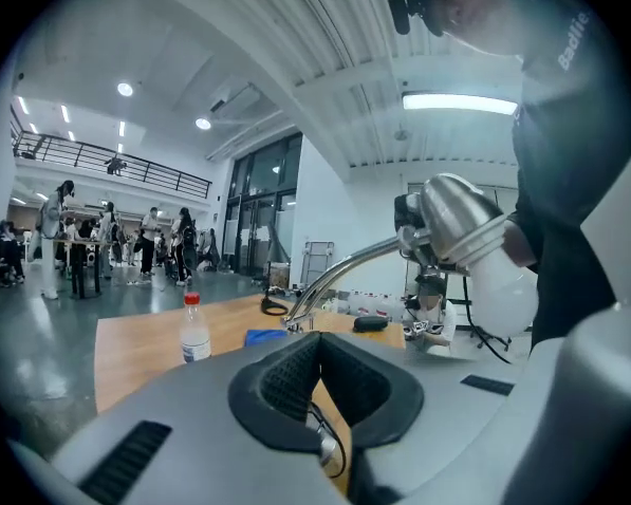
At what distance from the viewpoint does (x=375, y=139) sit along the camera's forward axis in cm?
207.3

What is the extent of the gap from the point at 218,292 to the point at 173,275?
140.9 cm

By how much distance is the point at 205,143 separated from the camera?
4625 mm

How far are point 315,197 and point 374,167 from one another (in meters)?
1.377

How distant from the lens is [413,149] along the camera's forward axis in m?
2.113

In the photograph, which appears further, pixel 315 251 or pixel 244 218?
pixel 244 218

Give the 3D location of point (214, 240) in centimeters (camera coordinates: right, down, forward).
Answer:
(-360.8, -44.4, 513.5)

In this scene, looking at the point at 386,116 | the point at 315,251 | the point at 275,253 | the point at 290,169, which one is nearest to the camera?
the point at 275,253

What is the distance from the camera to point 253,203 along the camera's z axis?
485.4 centimetres

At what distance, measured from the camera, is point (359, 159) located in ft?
8.704

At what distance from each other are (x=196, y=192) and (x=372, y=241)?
6.200 meters

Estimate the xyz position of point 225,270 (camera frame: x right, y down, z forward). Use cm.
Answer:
(-301.5, 61.2, 493.5)

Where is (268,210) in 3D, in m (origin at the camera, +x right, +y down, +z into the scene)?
(-1.371, -1.235, 4.536)

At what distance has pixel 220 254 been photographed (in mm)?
5352

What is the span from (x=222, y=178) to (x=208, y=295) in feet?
15.395

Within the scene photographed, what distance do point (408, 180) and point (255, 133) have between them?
483.8 cm

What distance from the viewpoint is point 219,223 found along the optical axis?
17.131 ft

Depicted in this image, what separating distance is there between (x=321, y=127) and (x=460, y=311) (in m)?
3.586

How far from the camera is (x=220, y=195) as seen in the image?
5168 millimetres

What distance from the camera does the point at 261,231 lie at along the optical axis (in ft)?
15.110

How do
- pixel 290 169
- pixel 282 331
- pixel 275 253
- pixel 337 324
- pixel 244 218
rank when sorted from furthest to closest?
pixel 244 218, pixel 290 169, pixel 275 253, pixel 337 324, pixel 282 331

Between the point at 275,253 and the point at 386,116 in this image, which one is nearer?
the point at 275,253

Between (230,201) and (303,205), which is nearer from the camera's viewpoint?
(303,205)
